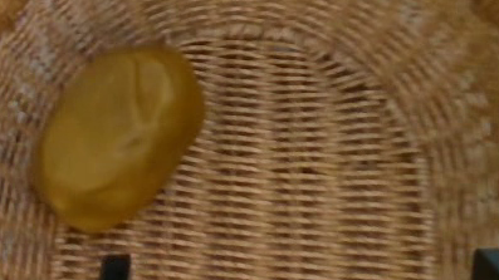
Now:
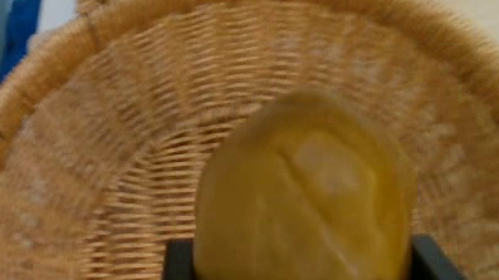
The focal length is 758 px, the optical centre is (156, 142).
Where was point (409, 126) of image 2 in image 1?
[440, 88]
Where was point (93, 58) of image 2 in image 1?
out of view
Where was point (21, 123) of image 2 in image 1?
out of view
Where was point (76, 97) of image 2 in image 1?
out of view
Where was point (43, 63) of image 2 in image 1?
out of view
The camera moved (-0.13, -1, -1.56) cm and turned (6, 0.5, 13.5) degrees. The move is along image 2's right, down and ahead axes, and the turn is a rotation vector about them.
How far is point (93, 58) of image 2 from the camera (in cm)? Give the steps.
Same point in image 1: out of view, so can't triangulate
Depth ≈ 37.9 cm
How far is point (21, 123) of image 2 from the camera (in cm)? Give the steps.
Same point in image 1: out of view, so can't triangulate
Depth ≈ 37.3 cm
